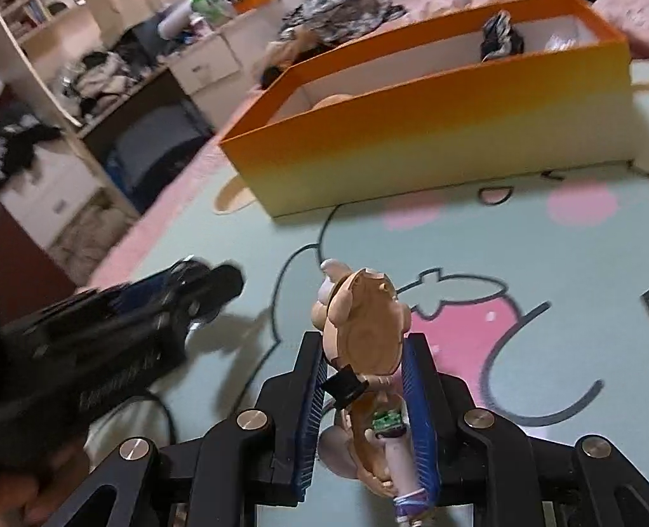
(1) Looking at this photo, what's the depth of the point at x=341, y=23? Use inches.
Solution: 50.1 inches
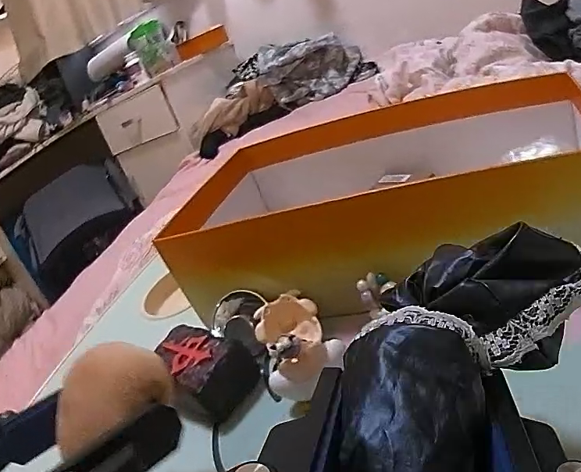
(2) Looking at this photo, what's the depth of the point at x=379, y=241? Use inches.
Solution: 8.4 inches
